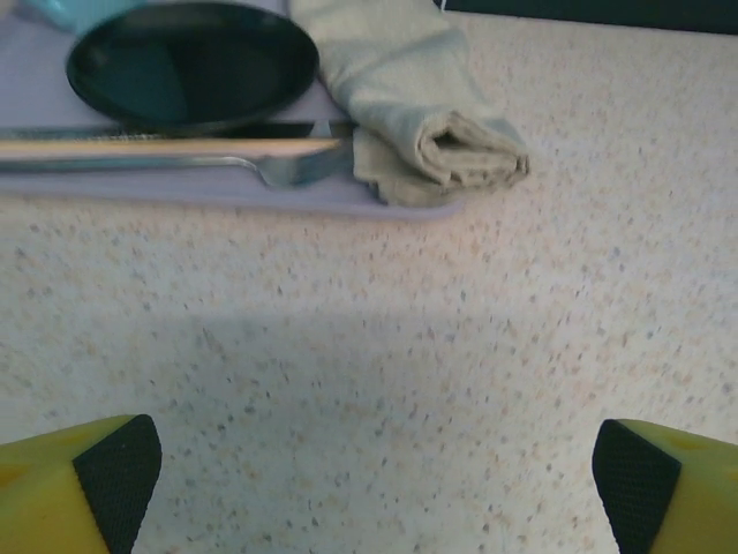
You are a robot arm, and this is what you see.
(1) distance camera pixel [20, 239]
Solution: The range from the camera to pixel [20, 239] is 0.219 m.
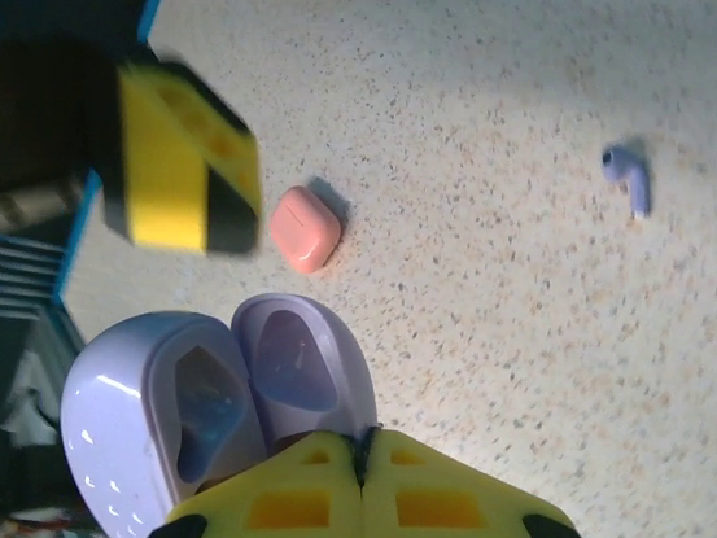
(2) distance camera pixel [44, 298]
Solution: The range from the camera to pixel [44, 298] is 0.734 m.
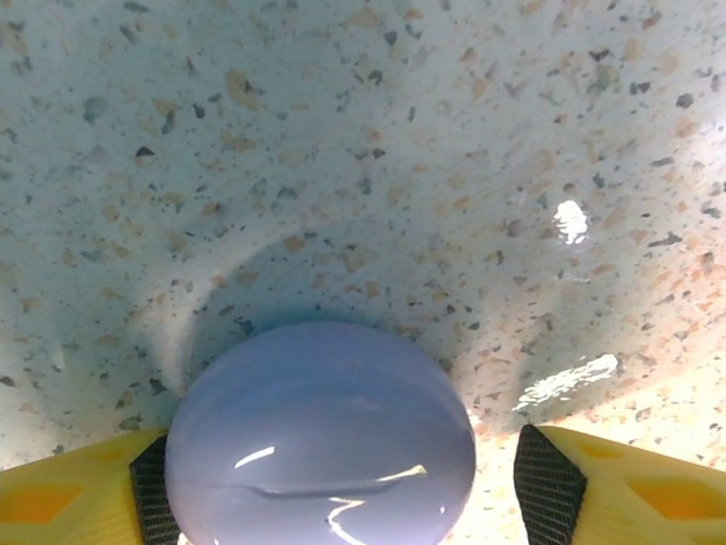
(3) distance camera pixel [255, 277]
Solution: The range from the camera to pixel [255, 277] is 0.079 m.
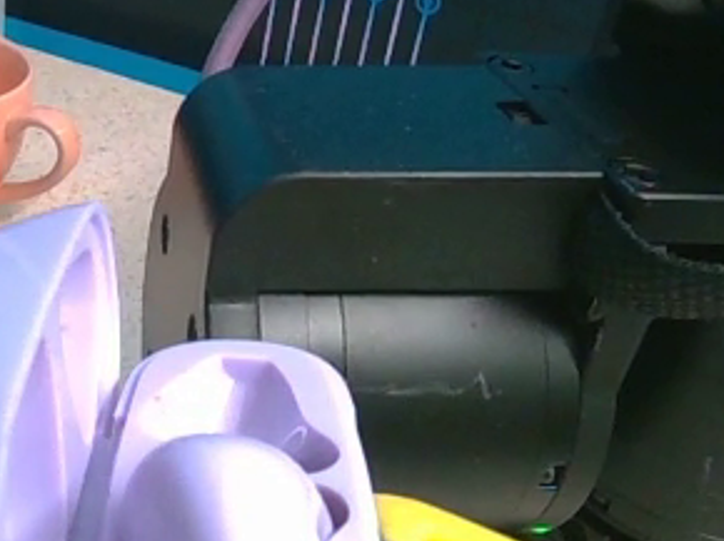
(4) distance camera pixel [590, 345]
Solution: The range from the camera to pixel [590, 345] is 0.139 m.
